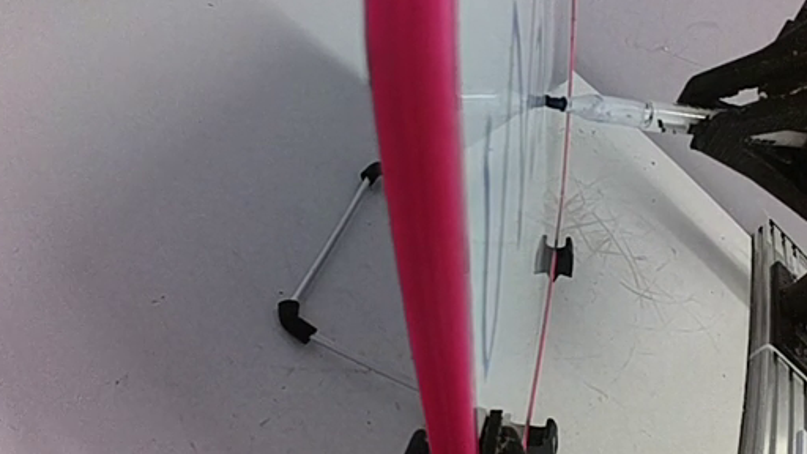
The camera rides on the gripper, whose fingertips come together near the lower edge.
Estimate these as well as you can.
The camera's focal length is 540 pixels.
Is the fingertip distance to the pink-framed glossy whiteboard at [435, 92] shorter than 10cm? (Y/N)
Y

